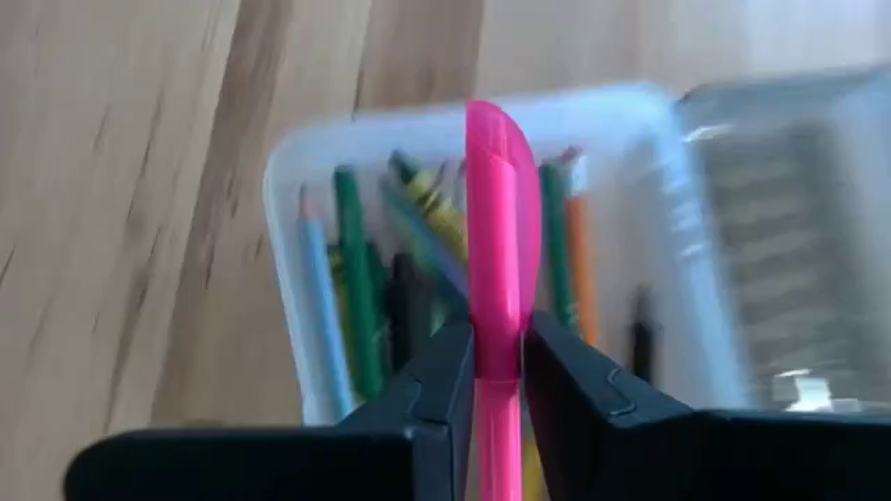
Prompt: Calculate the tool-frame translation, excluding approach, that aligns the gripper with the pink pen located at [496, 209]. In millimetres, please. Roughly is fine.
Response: left 1 mm and up 29 mm

